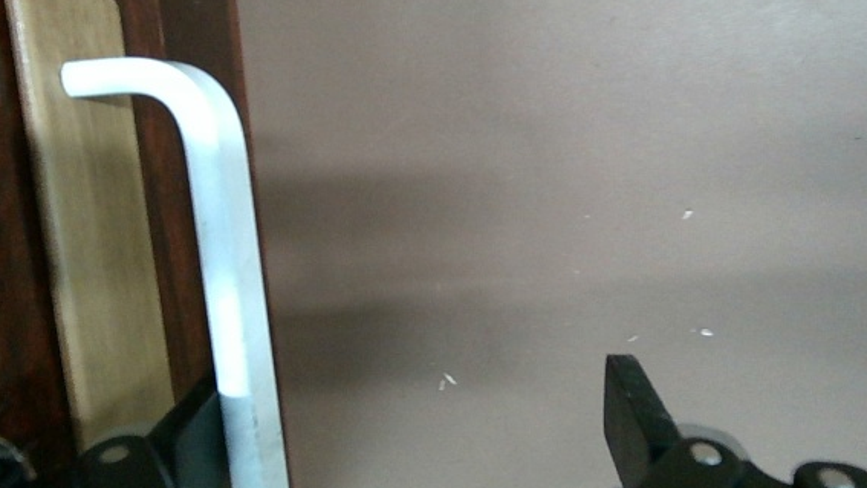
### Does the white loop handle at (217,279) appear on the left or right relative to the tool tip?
From what I can see, left.

